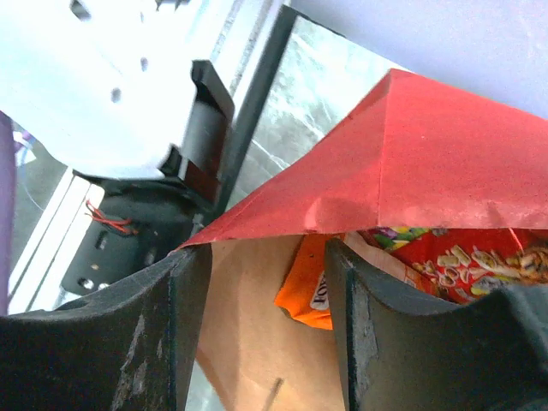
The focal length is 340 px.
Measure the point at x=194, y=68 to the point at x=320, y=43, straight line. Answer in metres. About 0.270 metres, straight-line.
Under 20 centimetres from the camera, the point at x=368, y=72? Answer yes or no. no
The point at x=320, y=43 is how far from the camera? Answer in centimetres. Roughly 39.3 centimetres from the viewpoint.
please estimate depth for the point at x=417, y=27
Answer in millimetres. Estimated at 404 millimetres.
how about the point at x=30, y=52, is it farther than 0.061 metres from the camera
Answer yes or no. yes
